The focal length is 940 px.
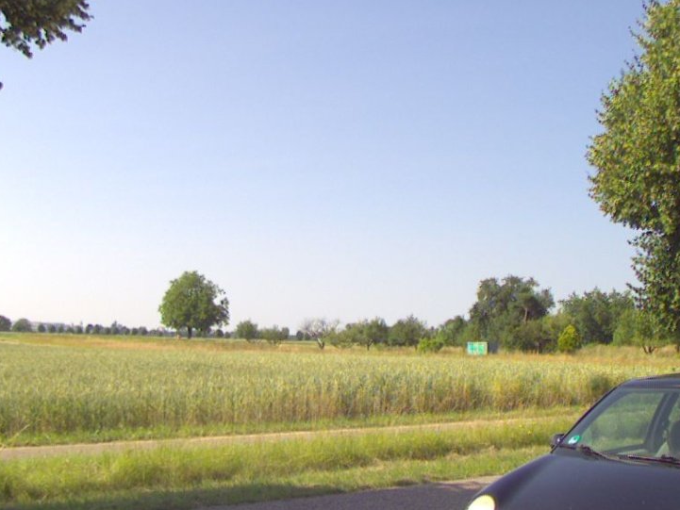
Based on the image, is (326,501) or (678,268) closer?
(326,501)

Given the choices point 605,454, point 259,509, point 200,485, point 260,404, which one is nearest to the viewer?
point 605,454

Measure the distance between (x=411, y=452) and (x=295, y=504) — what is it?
19.9ft

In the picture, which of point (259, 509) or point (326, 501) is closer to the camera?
point (259, 509)

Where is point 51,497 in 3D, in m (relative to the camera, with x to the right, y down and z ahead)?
(-3.20, 2.58, 10.00)

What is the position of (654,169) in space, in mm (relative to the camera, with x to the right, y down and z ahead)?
(6677, -1697, 20797)

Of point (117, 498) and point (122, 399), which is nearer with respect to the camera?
point (117, 498)

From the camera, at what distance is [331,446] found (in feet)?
45.6

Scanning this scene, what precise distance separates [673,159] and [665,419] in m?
15.7

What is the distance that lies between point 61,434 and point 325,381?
7485 mm

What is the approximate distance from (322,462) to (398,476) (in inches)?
94.8

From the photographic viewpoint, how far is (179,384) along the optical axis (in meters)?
20.4

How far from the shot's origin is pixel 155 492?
9778 mm

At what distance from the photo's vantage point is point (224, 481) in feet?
37.4

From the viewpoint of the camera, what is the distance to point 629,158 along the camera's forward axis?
2094 cm

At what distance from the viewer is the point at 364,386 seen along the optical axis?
22.1 metres

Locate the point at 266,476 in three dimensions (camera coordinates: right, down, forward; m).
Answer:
(-0.96, 2.79, 11.99)

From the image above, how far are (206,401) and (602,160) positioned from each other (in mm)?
10531

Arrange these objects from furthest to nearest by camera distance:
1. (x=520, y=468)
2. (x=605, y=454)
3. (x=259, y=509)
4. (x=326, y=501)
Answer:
(x=326, y=501) > (x=259, y=509) > (x=605, y=454) > (x=520, y=468)

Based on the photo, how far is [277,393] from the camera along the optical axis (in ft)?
65.9

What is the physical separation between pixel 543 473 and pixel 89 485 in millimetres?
6955

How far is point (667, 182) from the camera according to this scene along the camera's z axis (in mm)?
20842

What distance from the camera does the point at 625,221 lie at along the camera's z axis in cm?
2243
